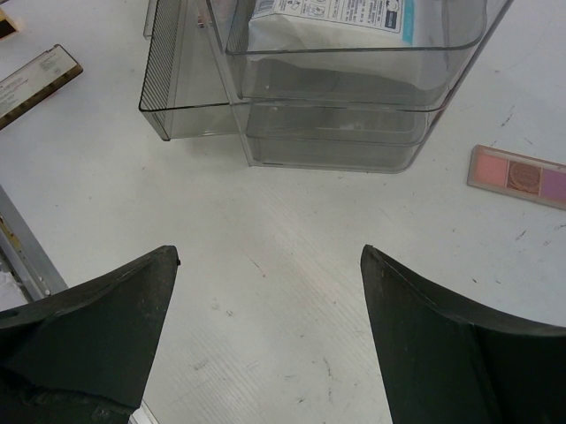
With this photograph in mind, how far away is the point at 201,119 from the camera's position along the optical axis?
306 mm

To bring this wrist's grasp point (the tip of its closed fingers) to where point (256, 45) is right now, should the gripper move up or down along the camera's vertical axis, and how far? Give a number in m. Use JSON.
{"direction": "up", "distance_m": 0.147}

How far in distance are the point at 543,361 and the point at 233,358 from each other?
30.1 centimetres

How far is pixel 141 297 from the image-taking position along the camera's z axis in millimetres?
114

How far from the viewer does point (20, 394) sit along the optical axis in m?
0.06

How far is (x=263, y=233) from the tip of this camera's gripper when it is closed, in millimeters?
208

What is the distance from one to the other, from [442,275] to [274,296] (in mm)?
163

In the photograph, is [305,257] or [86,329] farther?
[305,257]

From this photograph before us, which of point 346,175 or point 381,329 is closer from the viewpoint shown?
point 381,329

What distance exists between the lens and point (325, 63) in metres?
0.24

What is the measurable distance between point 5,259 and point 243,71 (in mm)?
327

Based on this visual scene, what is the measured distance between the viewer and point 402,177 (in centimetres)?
36.9

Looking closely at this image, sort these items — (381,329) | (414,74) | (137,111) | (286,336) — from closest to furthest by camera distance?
(381,329), (414,74), (286,336), (137,111)

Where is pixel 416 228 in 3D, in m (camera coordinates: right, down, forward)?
(0.134, 0.011, 0.349)

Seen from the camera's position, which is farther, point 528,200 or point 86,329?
point 528,200

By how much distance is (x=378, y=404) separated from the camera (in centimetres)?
29.8

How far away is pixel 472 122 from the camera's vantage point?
0.39 metres

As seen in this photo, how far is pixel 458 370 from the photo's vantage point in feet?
0.23

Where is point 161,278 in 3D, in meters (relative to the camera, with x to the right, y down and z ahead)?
(-0.046, 0.023, 0.132)

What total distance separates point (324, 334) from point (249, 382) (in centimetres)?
8.0

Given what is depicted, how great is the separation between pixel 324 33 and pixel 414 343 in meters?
0.23

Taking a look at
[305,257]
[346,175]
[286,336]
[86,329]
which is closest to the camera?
[86,329]

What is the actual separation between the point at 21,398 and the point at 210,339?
272 mm

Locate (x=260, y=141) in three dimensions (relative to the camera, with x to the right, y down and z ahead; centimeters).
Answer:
(-2.2, -7.3, 33.6)

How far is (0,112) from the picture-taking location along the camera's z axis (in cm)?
41.5

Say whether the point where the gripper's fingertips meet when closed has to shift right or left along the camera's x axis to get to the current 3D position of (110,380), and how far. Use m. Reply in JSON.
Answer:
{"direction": "left", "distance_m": 0.041}

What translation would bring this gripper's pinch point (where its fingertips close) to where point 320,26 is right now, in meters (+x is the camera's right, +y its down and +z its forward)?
(0.033, -0.153, 0.095)
